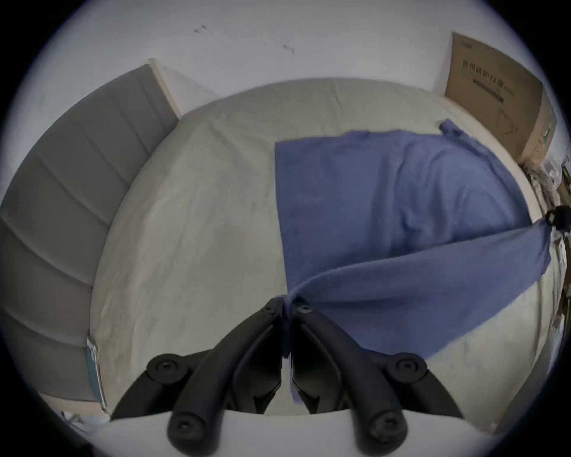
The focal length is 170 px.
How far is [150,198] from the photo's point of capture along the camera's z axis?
28.9 centimetres

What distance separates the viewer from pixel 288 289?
158 mm

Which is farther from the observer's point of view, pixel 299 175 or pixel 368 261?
pixel 299 175

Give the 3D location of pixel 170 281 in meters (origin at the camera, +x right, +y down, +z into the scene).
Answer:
(-0.153, 0.069, 0.184)

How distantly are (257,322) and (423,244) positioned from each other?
191 mm

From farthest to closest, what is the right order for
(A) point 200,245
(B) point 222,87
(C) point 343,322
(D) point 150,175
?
(B) point 222,87, (D) point 150,175, (A) point 200,245, (C) point 343,322

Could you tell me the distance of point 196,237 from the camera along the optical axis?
21.0 centimetres

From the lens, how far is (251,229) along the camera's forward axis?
0.656 ft

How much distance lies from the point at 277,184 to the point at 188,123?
56.0cm

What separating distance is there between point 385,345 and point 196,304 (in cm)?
20.7

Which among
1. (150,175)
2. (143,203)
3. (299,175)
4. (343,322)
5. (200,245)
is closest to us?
(343,322)

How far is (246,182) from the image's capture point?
24.3cm

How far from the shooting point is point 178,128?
1.662ft

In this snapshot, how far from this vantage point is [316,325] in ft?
0.24

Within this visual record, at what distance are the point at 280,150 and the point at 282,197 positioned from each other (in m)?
0.11

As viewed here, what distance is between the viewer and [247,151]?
28.6 cm

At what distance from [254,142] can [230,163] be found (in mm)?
68

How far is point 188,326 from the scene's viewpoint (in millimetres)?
152

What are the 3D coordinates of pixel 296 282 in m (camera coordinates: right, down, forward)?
(0.011, 0.052, 0.160)

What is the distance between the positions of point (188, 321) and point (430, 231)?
0.998 feet

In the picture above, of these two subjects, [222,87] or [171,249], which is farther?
[222,87]

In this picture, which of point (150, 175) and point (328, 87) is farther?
point (328, 87)

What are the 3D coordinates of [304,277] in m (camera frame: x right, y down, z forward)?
(0.019, 0.047, 0.160)
